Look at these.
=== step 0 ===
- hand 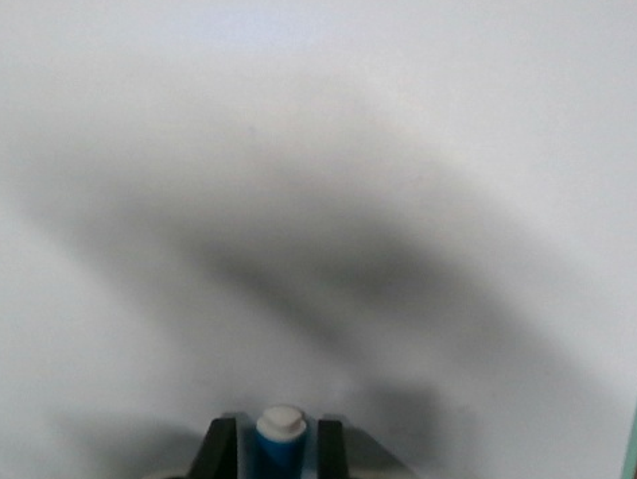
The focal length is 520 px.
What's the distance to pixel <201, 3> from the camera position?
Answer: Depth: 15.0 cm.
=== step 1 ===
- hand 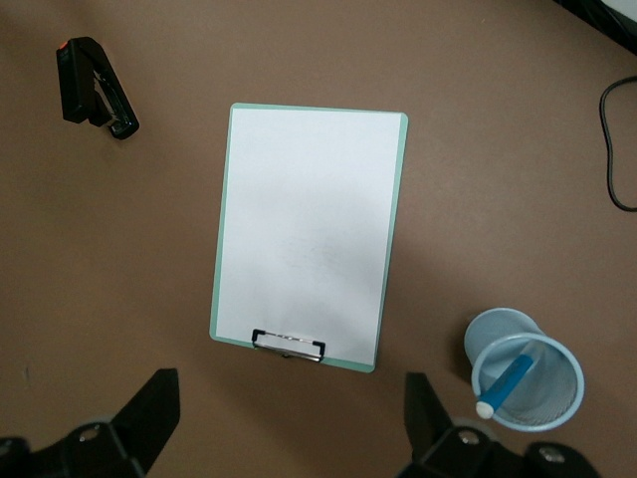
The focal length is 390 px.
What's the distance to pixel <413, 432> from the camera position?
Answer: It's 13.5 cm away.
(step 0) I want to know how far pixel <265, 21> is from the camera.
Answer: I'd estimate 14.9 cm.
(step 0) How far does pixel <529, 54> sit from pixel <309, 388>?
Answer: I get 11.7 cm.
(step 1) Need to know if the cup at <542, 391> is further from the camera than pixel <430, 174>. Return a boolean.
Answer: False
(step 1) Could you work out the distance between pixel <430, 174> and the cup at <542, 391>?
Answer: Roughly 24.8 cm in a straight line.
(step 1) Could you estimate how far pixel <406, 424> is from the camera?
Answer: It's roughly 14.6 cm from the lens.
